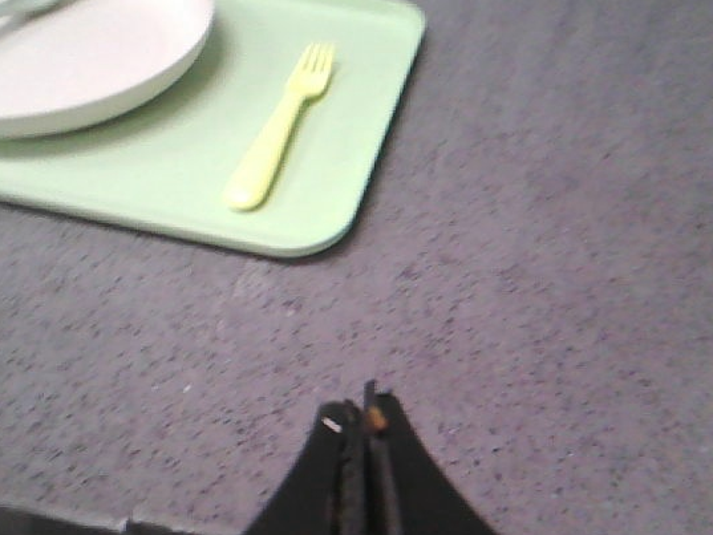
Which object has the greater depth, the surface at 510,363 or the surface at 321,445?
The surface at 510,363
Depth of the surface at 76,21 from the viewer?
480 mm
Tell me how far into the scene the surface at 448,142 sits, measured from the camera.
407 mm
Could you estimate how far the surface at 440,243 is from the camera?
349 mm
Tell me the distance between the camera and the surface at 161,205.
357 mm
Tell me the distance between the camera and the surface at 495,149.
405 mm
